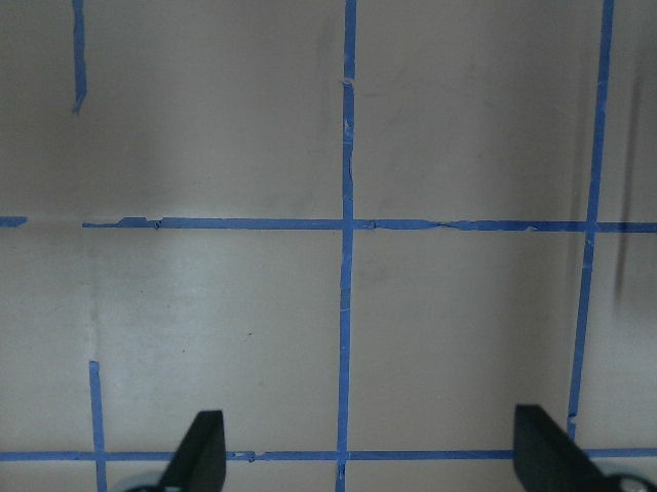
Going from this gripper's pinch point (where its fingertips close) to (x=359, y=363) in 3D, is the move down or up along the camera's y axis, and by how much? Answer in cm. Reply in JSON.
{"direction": "down", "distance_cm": 6.0}

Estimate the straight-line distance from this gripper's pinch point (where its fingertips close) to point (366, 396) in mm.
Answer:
339

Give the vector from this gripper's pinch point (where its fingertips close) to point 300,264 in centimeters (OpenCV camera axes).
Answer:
(-4.1, -3.9, 30.3)

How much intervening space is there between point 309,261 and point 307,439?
0.607 feet

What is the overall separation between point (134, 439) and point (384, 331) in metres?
0.276

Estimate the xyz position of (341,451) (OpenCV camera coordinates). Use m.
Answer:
(0.011, 0.212, 0.493)

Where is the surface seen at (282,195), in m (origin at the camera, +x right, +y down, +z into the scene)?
(-0.045, -0.048, 0.453)

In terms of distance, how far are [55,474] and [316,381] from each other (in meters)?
0.286

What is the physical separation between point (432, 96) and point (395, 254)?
0.499ft

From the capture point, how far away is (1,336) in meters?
0.465

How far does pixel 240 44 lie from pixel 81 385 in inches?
14.39

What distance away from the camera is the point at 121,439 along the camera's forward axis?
1.587 feet

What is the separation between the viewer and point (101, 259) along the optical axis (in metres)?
0.457

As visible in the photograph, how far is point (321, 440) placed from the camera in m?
0.490

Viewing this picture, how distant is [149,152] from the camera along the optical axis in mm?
444

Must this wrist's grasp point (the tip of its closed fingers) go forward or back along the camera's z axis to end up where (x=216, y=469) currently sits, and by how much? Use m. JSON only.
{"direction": "back", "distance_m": 0.025}

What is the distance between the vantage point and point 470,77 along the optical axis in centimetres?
44.3

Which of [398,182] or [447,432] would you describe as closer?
[398,182]

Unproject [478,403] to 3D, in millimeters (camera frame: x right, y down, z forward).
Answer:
(152, 162, 490)

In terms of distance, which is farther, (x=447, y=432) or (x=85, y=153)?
(x=447, y=432)

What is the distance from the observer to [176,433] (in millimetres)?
485

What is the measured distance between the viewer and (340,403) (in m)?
0.485

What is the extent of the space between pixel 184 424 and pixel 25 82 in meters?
0.359

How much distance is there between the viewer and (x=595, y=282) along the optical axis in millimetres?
475

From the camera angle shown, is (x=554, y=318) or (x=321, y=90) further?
(x=554, y=318)
